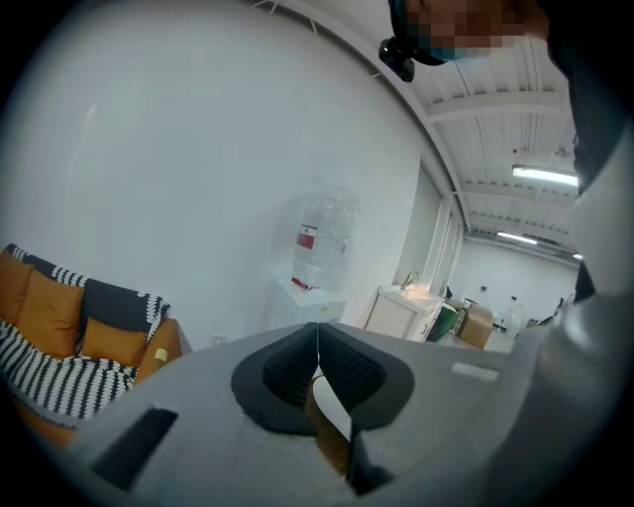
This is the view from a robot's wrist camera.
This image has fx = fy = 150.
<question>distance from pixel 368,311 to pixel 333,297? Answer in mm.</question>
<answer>922 mm</answer>
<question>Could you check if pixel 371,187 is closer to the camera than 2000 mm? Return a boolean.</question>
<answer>True</answer>
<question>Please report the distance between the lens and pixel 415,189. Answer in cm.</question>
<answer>152.9 cm</answer>
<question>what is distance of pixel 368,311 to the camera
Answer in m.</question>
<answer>1.449 m</answer>
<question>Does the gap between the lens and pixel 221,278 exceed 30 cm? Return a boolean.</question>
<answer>True</answer>
